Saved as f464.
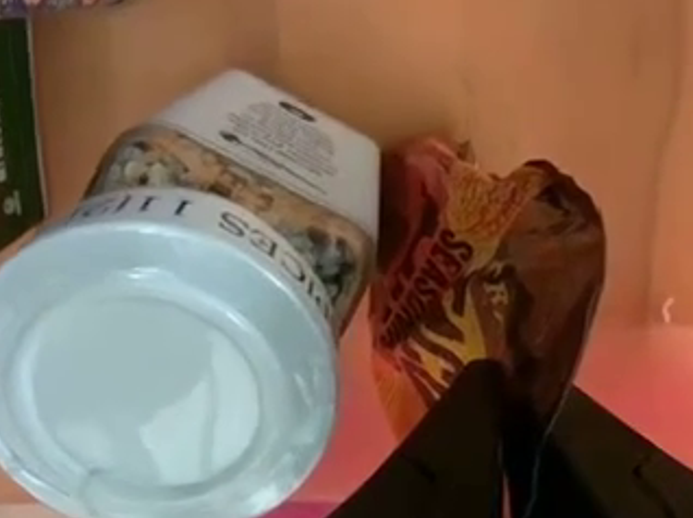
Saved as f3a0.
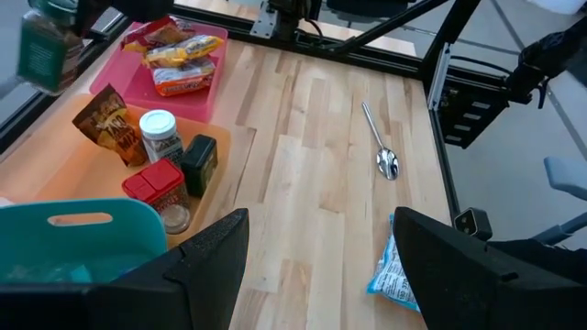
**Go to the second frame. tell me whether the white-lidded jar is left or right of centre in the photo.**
Left

